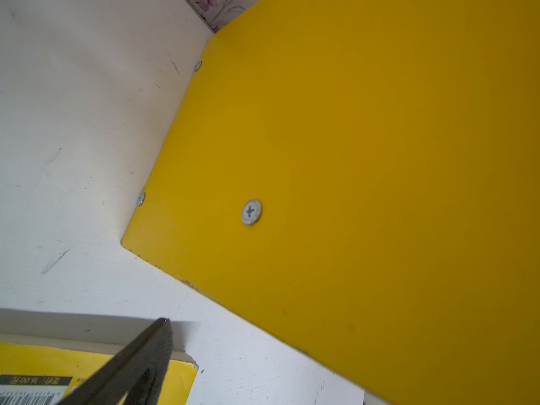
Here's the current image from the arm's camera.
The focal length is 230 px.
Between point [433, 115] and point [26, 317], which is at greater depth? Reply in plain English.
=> That's point [26, 317].
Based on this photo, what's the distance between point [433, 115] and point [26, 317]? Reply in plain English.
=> Roughly 239 mm.
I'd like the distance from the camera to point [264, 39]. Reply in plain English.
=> That's 150 mm.
